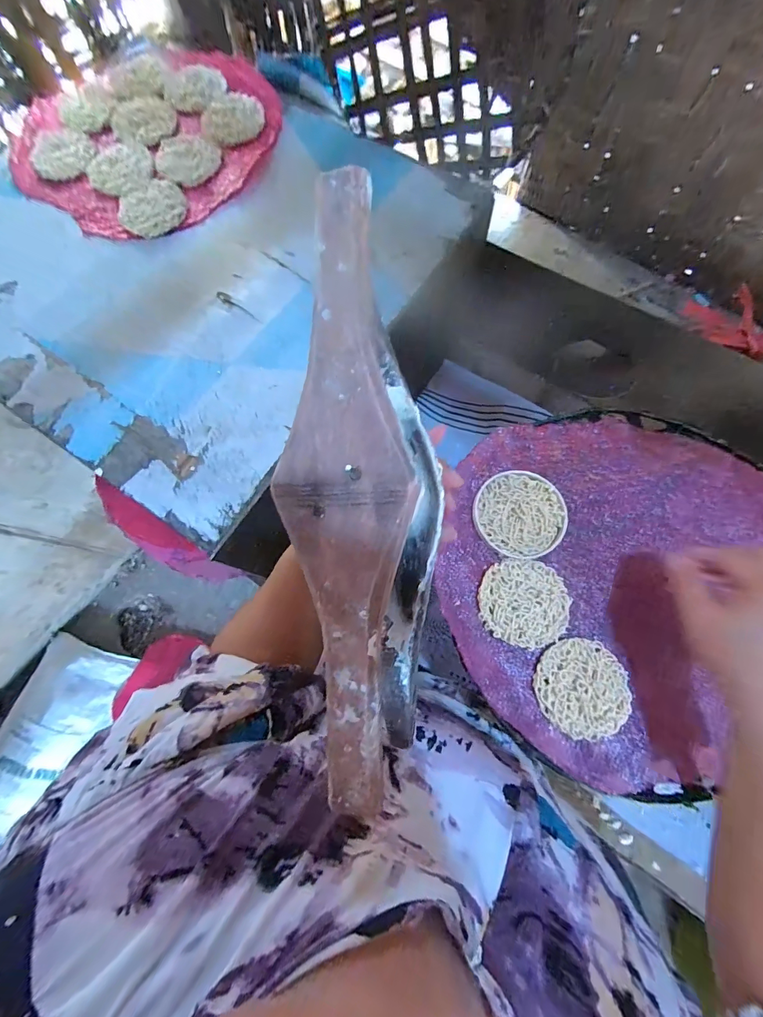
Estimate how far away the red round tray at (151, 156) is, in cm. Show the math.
Edge pixels: (27, 197), (271, 85)
Actual size: about 34.9 cm
Apparent size = sqrt((271 - 27)^2 + (197 - 85)^2) = 268 px
Focal length: about 400 px
Depth = focal length * actual size / apparent size = 400 * 34.9 / 268 = 52.1 cm
